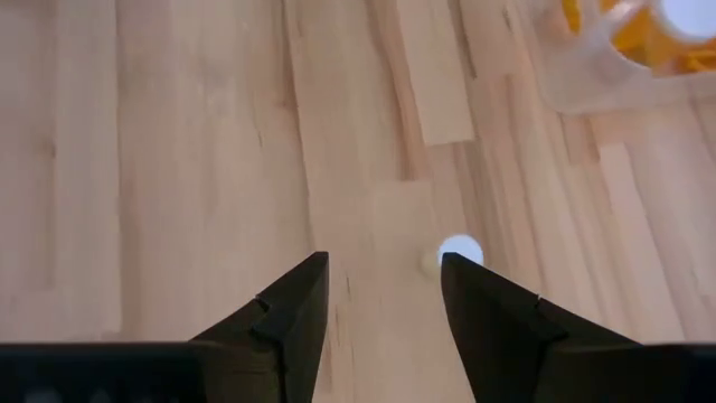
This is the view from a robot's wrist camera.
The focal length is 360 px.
How far do the fingertips need to slide left or right to match up with the white cap at pixel (679, 18)? Tell me briefly.
Answer:
Should be 0.198 m right.
In the direction the gripper is pointing, how far off is the white cap at pixel (679, 18)? Tell me briefly.
Answer:
0.164 m or so.
